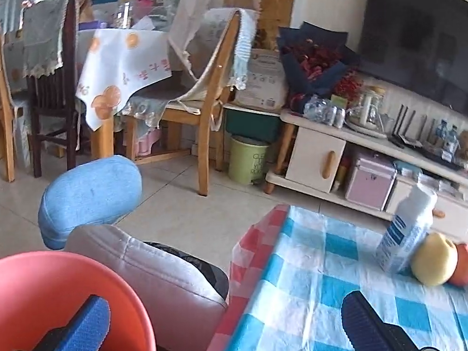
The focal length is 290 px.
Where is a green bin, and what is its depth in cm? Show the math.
Location: (248, 153)
Edge pixels: (242, 184), (250, 139)
Apparent size = sqrt((250 - 242)**2 + (184 - 139)**2) = 46 px
True size ~ 25.5 cm
Depth = focal length * true size / apparent size = 290 * 25.5 / 46 = 160.8 cm
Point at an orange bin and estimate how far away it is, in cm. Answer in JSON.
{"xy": [2, 311], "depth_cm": 21.7}
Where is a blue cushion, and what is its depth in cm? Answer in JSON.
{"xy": [98, 191], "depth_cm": 50.4}
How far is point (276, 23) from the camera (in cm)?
135.8
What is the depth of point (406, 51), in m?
1.16
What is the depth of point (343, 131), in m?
1.25
